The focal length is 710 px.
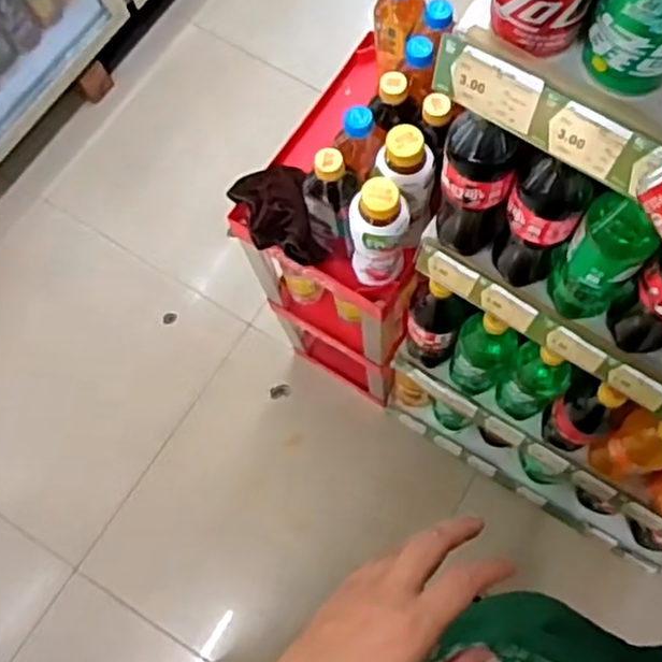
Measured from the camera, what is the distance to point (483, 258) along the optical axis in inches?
27.96

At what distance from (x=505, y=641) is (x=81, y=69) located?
5.658 feet

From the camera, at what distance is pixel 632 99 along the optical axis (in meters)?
0.40

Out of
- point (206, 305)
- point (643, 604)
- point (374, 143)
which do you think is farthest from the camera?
point (206, 305)

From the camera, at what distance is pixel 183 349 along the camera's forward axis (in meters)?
1.69

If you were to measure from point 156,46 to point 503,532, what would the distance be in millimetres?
1460

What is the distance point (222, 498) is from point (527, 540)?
650 mm

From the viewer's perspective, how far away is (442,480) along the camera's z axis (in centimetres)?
154.7

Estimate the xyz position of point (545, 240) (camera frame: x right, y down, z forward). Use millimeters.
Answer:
(184, -77, 584)

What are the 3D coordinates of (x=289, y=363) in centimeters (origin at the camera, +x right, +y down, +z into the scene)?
(-8.6, 7.1, 162.0)

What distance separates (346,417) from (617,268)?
1041mm

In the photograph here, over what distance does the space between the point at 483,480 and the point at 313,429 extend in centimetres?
38.4

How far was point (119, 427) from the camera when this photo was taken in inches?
65.04

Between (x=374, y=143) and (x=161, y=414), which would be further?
(x=161, y=414)

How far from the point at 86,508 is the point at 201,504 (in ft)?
0.79

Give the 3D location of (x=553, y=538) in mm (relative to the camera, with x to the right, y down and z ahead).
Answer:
(463, 429, 1445)

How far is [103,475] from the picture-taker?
161.9 cm

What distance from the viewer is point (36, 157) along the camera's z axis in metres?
1.81

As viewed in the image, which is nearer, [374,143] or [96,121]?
[374,143]

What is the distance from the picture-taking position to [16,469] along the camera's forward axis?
5.404 ft

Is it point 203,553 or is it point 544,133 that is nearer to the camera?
point 544,133

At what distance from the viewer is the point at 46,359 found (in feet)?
5.89

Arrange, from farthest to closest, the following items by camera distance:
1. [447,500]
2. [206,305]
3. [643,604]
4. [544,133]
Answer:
[206,305] → [447,500] → [643,604] → [544,133]
